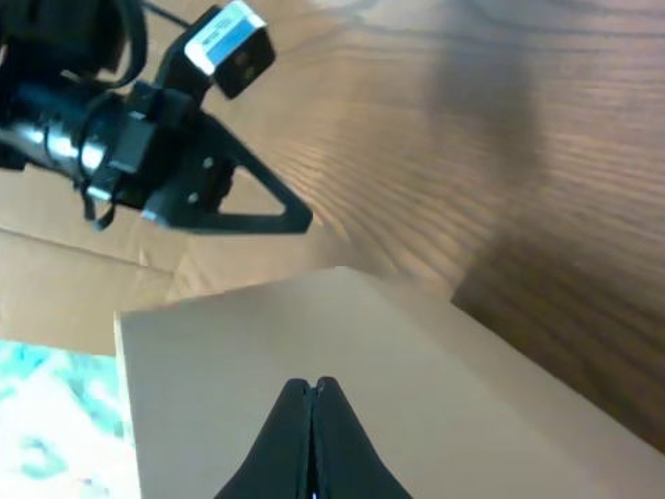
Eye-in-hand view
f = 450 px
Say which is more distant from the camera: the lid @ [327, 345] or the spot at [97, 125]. I'd go with the spot at [97, 125].
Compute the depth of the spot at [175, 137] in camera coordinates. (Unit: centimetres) Its depth is about 23.3cm.
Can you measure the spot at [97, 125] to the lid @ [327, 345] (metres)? Straight line: 0.170m.
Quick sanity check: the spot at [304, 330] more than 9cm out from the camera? Yes
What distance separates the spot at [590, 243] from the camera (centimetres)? Roughly 26.4cm from the viewpoint.
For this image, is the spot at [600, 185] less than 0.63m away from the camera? Yes
